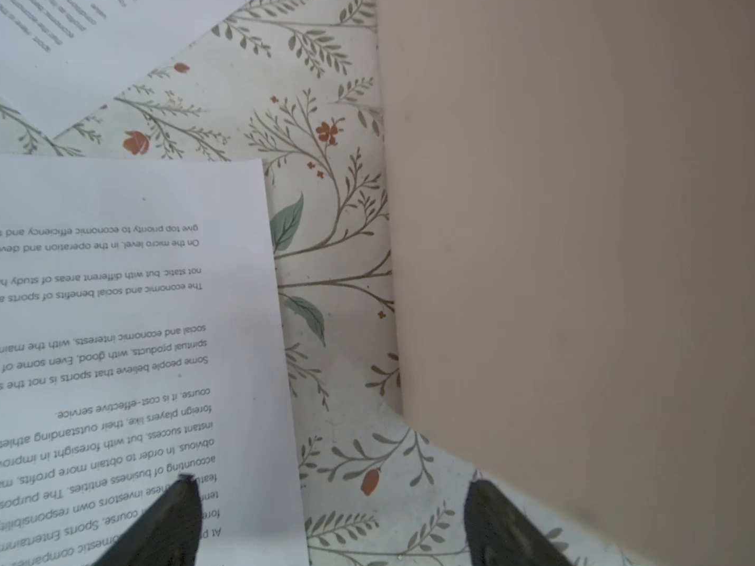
Q1. How far forward, along the gripper's axis, is the sheet at (59,363) from the tips of the jaws? A rough figure will do.
A1. roughly 5 centimetres

Q2. You're looking through the wrist camera. How would you move to aim straight at the sheet at (59,363)? A rough figure will do.
A2. left: 10 centimetres / up: 1 centimetre

